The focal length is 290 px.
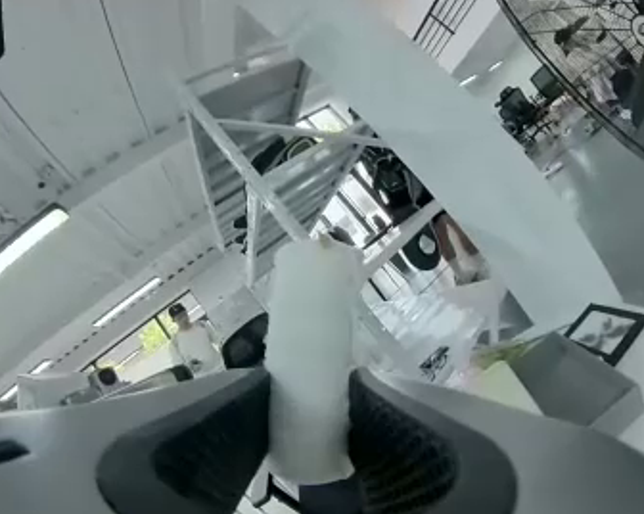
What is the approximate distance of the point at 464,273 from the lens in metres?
2.13

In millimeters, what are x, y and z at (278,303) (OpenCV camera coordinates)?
(-17, 19, 113)

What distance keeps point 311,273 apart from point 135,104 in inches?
94.75

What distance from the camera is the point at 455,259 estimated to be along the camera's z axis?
2.14m

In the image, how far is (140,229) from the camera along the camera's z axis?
10.438ft

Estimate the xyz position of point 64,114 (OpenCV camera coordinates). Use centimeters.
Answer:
(-167.4, -88.5, 134.7)

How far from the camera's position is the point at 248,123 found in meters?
0.86

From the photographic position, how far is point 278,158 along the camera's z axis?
1.14 meters

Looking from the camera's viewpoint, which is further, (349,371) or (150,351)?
(150,351)

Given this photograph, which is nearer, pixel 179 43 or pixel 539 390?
pixel 539 390

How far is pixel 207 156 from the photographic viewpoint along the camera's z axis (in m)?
1.21

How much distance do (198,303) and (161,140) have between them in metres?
3.50

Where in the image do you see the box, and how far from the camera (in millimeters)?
(570,376), 371 millimeters

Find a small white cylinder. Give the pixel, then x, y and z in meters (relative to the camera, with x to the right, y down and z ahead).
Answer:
(311, 350), at (-0.004, 0.035, 0.107)

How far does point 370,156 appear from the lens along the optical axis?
6.230 feet

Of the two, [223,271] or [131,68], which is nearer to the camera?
[131,68]

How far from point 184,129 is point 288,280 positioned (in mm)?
2707

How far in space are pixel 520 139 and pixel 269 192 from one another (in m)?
5.31

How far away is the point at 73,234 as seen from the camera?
234.4 cm
